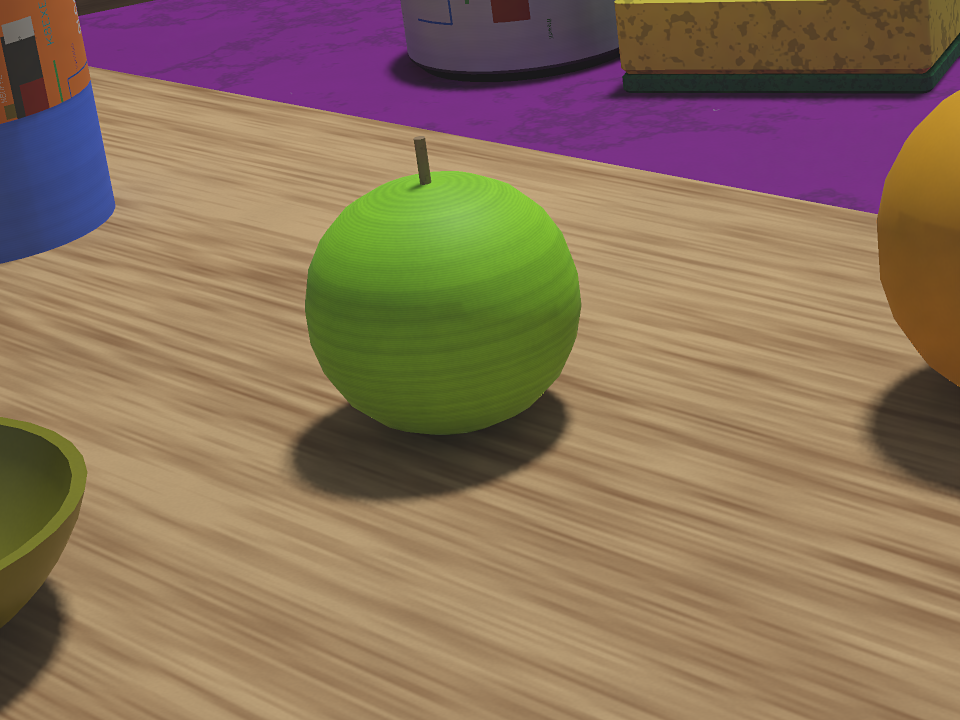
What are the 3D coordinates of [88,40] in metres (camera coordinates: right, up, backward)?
(-0.154, 0.126, -0.888)

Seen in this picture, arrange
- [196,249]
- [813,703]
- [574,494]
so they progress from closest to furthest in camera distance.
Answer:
[813,703] → [574,494] → [196,249]

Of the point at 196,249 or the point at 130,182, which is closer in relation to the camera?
the point at 196,249

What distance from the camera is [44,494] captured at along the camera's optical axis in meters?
0.454

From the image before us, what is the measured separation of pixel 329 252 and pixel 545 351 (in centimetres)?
5.1

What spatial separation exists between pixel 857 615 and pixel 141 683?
0.131 meters

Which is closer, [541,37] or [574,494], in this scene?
[574,494]

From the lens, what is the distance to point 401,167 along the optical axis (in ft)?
2.238

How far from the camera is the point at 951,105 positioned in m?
0.456

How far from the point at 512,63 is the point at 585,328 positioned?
0.735 ft

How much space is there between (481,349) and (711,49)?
26.7cm

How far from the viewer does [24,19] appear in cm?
63.1

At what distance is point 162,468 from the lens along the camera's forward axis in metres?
0.501

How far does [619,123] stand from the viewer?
0.697 meters

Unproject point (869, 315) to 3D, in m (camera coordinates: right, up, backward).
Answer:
(0.092, 0.010, -0.530)

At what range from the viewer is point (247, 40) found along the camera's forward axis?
85.5cm

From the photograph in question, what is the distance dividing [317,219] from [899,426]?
22.7 centimetres

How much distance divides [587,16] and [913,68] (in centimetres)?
11.9

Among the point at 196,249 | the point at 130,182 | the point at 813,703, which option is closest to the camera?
the point at 813,703

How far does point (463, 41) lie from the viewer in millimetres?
752

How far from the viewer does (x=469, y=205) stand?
475 millimetres

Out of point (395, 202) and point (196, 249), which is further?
point (196, 249)

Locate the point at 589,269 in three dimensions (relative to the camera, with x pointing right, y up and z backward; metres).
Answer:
(0.028, 0.023, -0.582)
